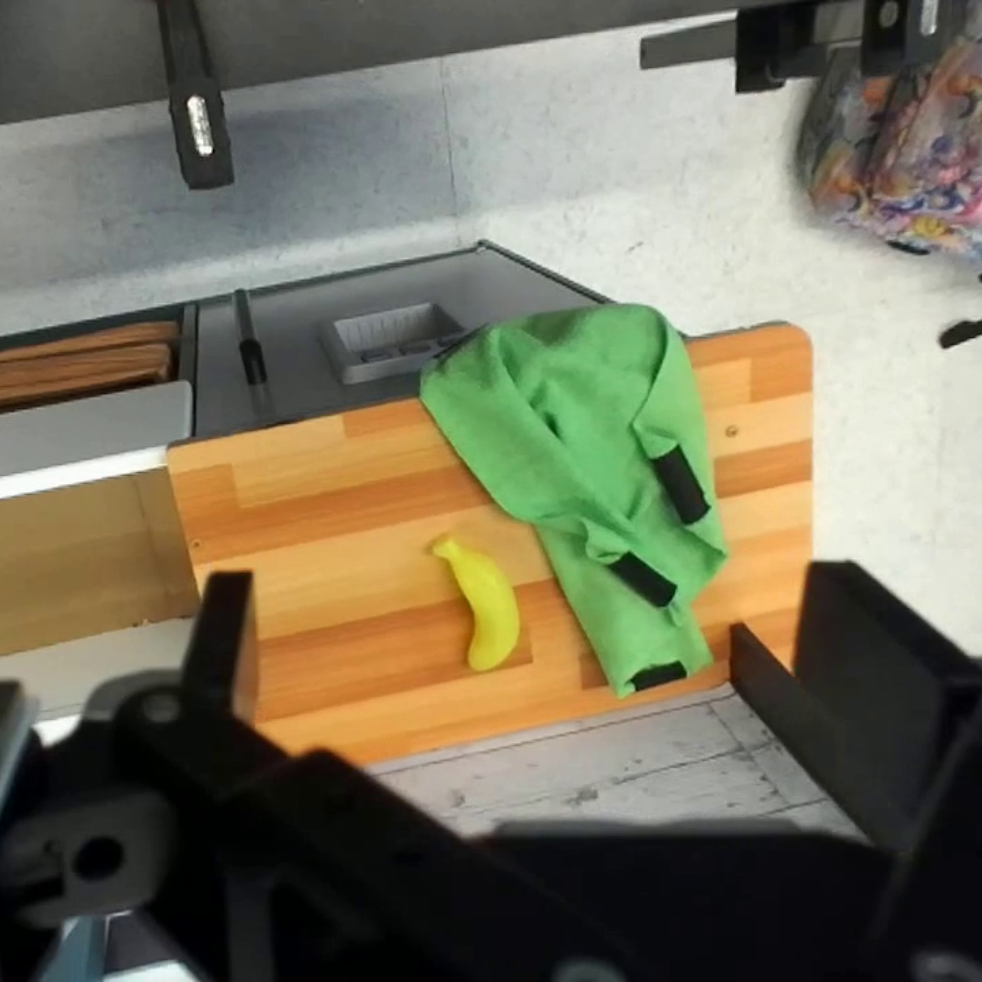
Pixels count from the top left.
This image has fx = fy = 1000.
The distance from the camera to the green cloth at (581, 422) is 57.0 cm.
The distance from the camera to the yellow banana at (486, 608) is 61.0 cm.
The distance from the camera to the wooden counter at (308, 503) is 59.6 cm.
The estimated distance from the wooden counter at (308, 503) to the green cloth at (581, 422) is 16.6 cm.
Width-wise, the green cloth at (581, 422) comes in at 11.9 cm.
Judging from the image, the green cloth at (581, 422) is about 20.1 cm long.
